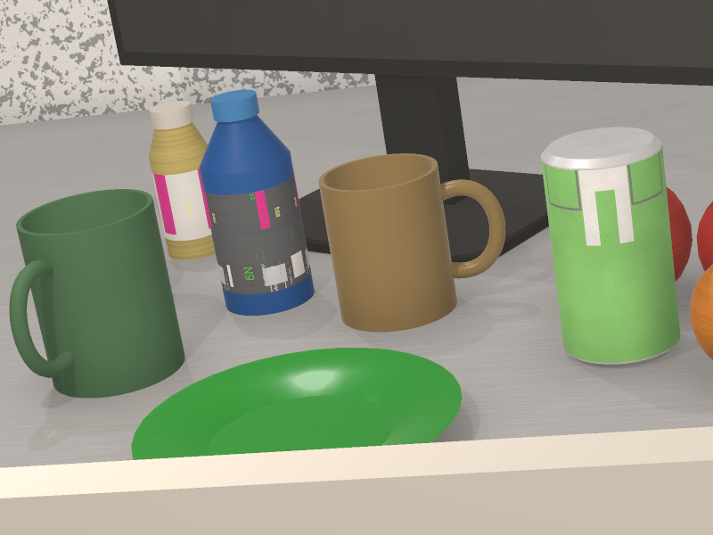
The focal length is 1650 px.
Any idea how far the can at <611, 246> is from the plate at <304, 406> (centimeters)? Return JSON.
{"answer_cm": 19.2}
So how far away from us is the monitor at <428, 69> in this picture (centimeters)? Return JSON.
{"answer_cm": 116.2}
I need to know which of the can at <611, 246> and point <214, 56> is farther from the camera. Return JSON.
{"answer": "point <214, 56>"}
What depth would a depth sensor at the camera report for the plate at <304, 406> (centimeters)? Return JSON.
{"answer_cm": 92.6}
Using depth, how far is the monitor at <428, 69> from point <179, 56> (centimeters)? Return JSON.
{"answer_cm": 24.9}
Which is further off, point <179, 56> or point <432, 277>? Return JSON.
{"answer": "point <179, 56>"}
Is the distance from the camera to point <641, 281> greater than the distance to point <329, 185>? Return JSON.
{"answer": false}
